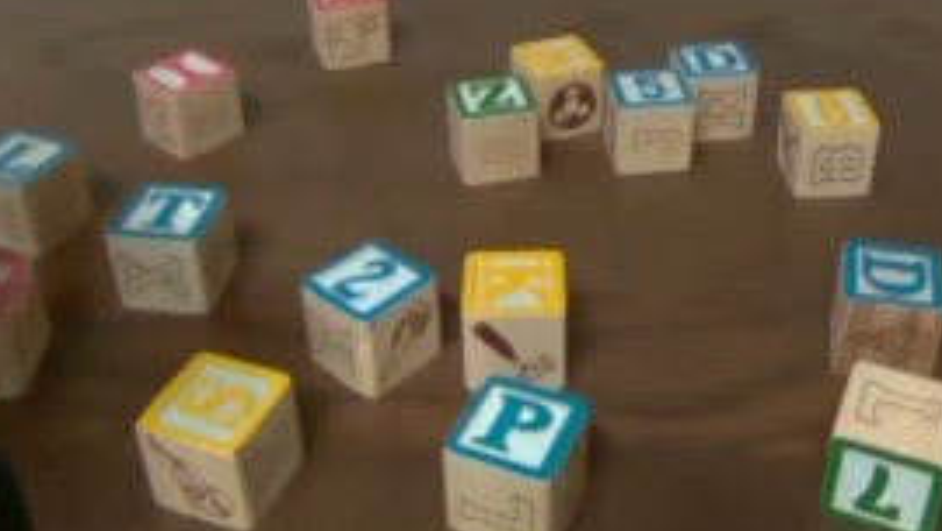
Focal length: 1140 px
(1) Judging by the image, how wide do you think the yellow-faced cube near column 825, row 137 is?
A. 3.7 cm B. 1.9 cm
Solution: A
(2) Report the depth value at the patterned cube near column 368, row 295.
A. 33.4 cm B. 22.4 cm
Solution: A
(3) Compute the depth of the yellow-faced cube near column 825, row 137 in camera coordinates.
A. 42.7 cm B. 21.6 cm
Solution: A
